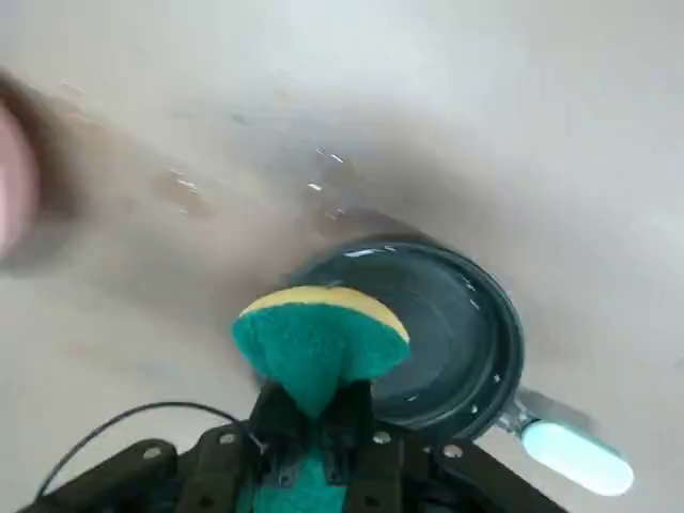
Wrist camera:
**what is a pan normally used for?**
it's used for cooking food on a stove.

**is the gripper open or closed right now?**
closed on something

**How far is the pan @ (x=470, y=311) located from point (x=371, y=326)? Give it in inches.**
5.9 inches

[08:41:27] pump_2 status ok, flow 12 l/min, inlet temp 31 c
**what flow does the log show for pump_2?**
the log shows a flow of 12 l/min.

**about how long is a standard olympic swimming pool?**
50 metres

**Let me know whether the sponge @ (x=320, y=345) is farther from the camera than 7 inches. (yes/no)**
no

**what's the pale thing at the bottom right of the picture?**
the end of a handle

